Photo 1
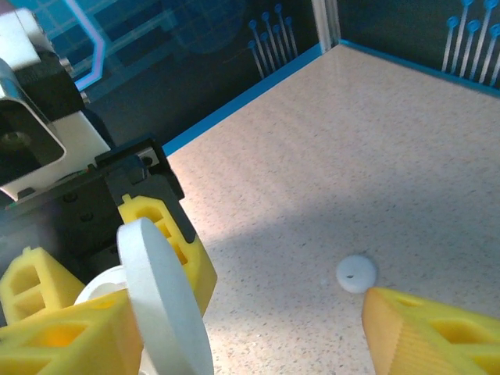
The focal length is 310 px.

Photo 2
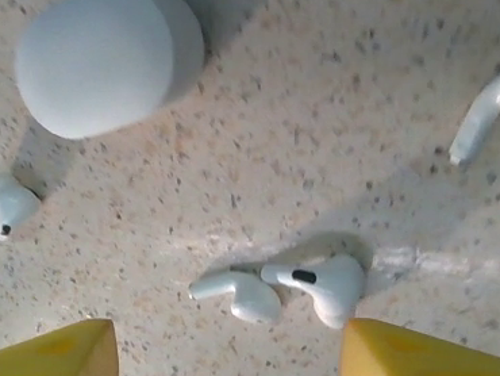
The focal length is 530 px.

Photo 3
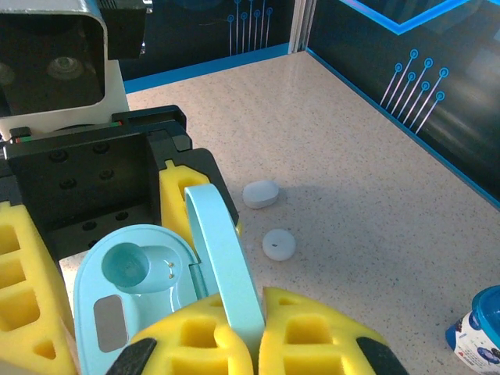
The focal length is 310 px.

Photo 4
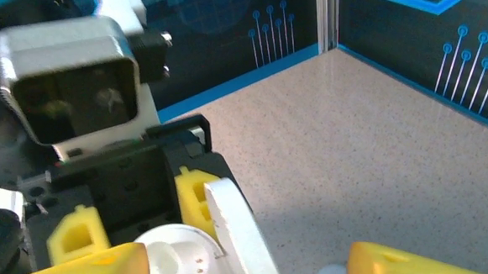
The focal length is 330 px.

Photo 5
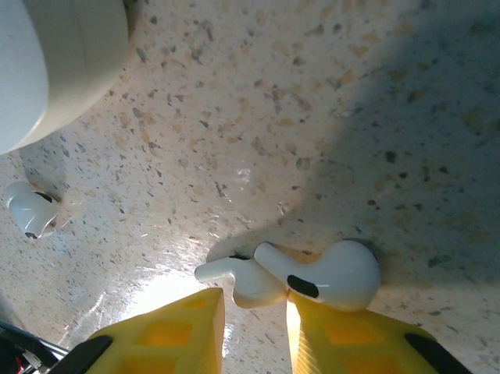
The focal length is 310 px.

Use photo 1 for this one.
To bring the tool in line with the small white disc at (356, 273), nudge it right.
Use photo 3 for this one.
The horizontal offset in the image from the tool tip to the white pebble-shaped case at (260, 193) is 12 mm to the right.
